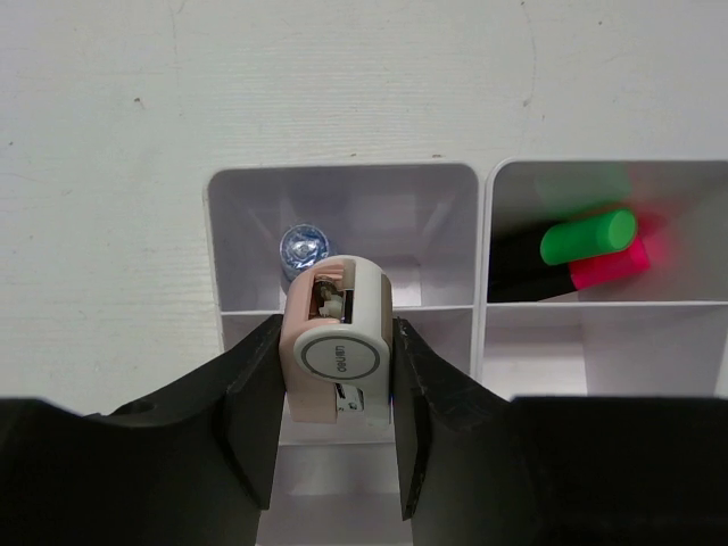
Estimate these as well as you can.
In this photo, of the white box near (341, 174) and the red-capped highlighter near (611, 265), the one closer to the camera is the white box.
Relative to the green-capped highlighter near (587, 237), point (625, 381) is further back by four centimetres.
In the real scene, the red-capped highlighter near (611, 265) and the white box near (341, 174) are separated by fourteen centimetres, point to point.
